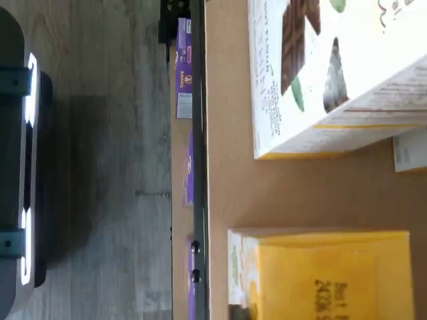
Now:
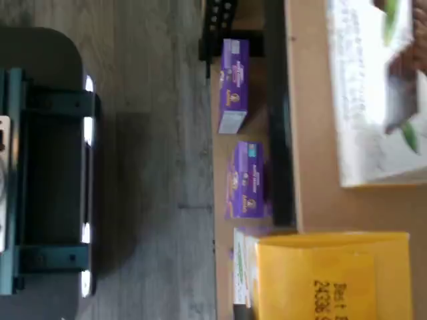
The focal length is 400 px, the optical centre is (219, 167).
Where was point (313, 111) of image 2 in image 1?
[227, 78]
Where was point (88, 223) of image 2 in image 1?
[30, 208]
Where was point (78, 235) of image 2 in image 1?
[16, 220]
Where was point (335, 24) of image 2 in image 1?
out of view
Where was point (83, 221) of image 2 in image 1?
[23, 205]
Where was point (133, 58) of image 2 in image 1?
[89, 38]
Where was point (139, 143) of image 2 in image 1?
[95, 127]
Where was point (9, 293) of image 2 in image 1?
out of view
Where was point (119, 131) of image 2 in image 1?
[73, 114]
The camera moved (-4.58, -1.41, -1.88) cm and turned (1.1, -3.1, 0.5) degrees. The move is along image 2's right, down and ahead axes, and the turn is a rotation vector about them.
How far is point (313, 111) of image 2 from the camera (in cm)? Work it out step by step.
Match in image 1: (227, 78)
Lens distortion: small
With the camera's turn undone = (227, 78) rotated by (-1.1, 3.1, -0.5) degrees = (248, 86)
Disparity in x = 248 − 313 = -65 px
Pixels from centre = 248 − 219 = 29 px
Depth = (focal length × move right − pixels from centre × move ahead) / disparity = (400 × (-4.58) − 29 × (-1.88)) / (-65) = (-1832 − (-54.52)) / (-65) = -1777.48 / (-65) = 27.3 cm
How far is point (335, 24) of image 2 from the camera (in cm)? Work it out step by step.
Match in image 1: out of view, so can't triangulate
Depth by eye ≈ 26.9 cm
